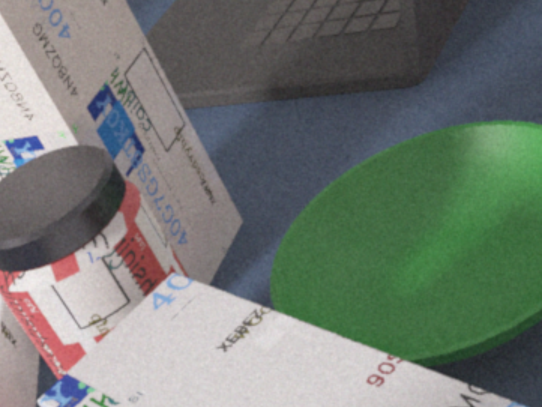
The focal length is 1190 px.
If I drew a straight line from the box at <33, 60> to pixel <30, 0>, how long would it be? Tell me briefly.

Somewhere around 2.5 centimetres.

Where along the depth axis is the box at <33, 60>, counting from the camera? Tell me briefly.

Maybe 48.8 centimetres.

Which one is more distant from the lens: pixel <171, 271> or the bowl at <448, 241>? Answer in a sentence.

That's the bowl at <448, 241>.

